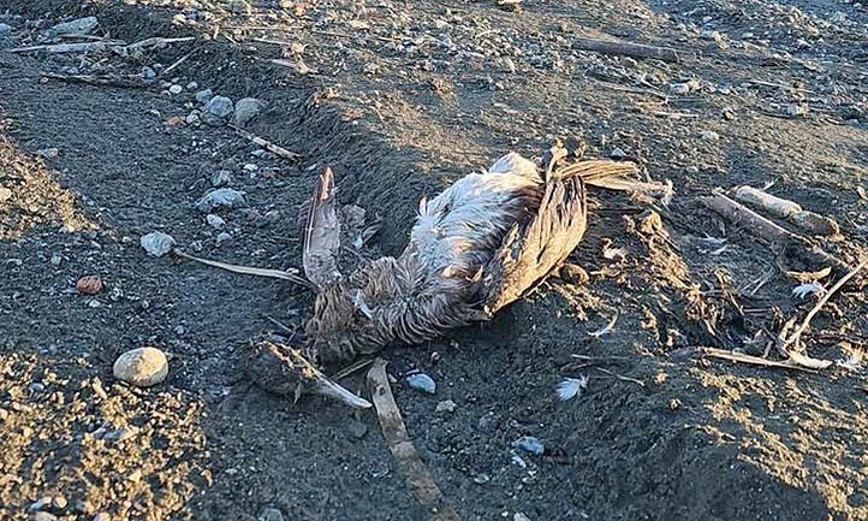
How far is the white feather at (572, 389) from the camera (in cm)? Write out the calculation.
Endpoints: (556, 392), (588, 379)
Actual size ≈ 12.4 cm
Size in the image = √((588 - 556)² + (392 - 379)²) = 35 px
Focal length ≈ 940 px
Depth = focal length × actual size / size in the image = 940 × 12.4 / 35 = 333.0 cm
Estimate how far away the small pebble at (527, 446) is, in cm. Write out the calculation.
Endpoints: (516, 440), (544, 452)
Actual size ≈ 10.8 cm
Size in the image = √((544 - 516)² + (452 - 440)²) = 30 px
Depth = focal length × actual size / size in the image = 940 × 10.8 / 30 = 338.4 cm
